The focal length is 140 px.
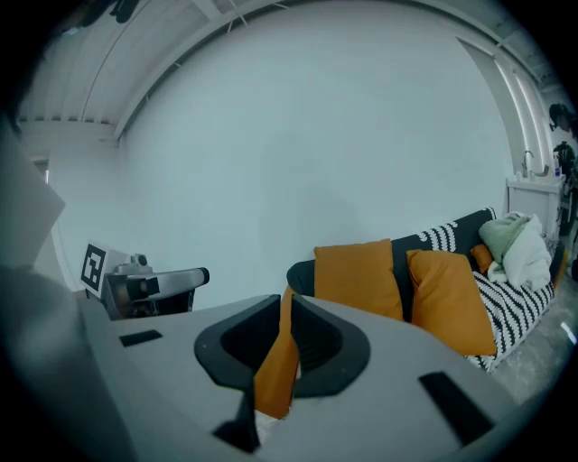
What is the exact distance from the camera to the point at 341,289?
0.52 meters

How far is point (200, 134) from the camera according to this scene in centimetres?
74.8

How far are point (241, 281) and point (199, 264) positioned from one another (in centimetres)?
43.5

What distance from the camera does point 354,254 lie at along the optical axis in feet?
1.96

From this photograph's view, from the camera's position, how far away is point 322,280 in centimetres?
59.5

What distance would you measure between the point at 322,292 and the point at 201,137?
1.21m

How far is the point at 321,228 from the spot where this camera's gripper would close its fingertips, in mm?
648

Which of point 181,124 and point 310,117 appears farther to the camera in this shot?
point 181,124

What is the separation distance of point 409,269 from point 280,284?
2.480ft

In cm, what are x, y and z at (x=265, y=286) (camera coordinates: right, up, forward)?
(-15.9, -39.8, 91.0)

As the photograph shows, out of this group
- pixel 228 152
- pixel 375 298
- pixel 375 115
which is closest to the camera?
pixel 375 298

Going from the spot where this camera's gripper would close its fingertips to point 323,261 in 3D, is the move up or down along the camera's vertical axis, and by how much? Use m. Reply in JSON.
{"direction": "down", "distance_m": 0.102}

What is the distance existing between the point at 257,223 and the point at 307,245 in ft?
1.05

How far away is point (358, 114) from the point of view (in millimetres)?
529

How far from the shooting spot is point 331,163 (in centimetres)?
63.0

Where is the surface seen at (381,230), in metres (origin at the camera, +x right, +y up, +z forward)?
(0.499, -0.003, 0.649)

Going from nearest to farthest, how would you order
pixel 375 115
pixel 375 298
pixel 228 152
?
pixel 375 298
pixel 375 115
pixel 228 152

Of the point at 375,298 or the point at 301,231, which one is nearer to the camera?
the point at 375,298

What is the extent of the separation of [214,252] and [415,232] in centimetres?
132.6

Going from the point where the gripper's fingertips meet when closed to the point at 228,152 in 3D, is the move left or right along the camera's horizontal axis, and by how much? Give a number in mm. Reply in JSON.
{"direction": "left", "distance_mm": 368}

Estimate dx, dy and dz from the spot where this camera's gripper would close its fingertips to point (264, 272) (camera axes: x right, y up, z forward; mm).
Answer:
(-157, -229, 774)

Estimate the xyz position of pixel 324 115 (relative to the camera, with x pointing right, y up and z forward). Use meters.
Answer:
(0.187, 0.598, 0.571)

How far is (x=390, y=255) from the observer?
1.707 ft

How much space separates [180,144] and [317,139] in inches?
41.21

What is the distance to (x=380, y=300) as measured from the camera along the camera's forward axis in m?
0.42

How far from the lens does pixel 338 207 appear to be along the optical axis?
2.222ft

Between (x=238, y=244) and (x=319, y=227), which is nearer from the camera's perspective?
(x=319, y=227)
